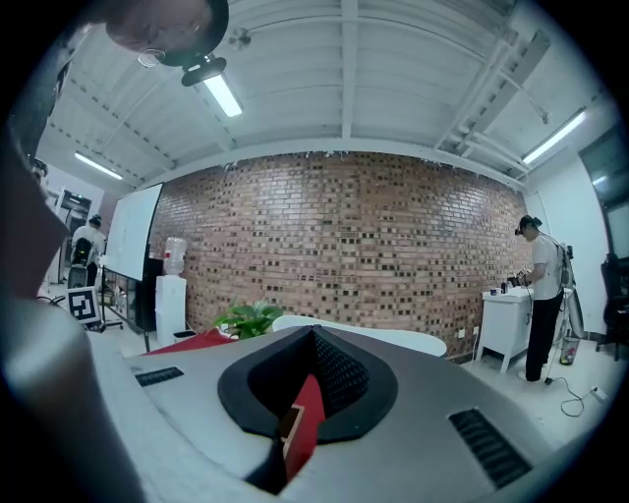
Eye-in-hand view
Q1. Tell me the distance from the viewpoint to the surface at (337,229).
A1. About 62.2in.

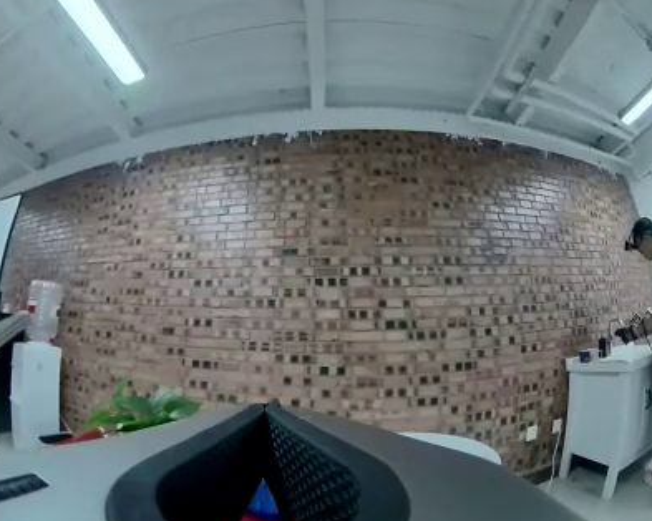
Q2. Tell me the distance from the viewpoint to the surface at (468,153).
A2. About 80.2in.

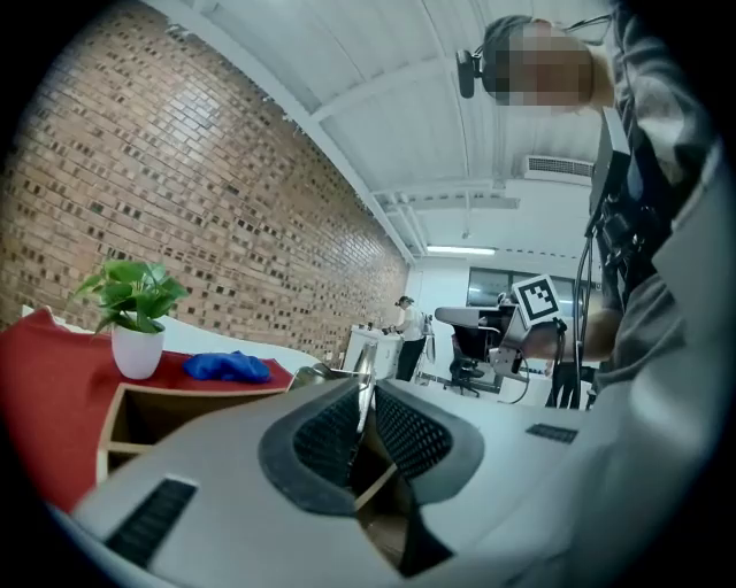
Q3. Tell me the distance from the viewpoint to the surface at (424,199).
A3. About 114.3in.

